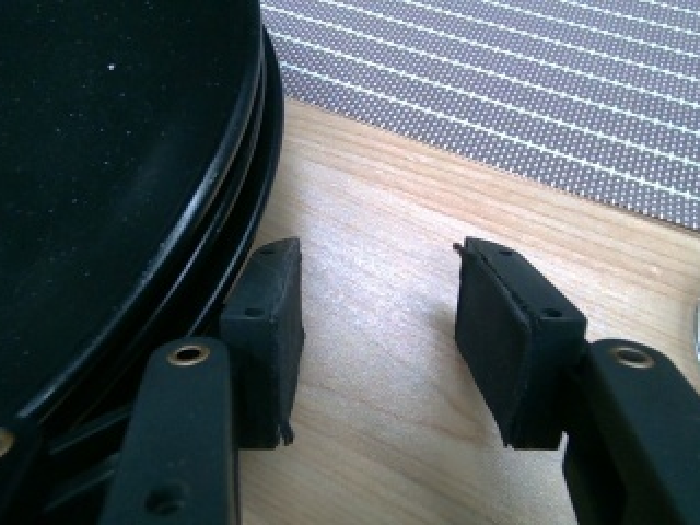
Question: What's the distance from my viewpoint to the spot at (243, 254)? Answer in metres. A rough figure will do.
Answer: 0.08 metres.

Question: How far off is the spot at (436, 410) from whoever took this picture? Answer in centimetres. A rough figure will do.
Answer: 10 centimetres.

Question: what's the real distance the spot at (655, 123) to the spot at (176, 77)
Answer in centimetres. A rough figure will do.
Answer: 14 centimetres.

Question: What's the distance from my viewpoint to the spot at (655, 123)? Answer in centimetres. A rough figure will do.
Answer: 14 centimetres.

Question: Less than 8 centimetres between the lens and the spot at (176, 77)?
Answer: No.

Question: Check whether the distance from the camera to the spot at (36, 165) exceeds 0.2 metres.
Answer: No.

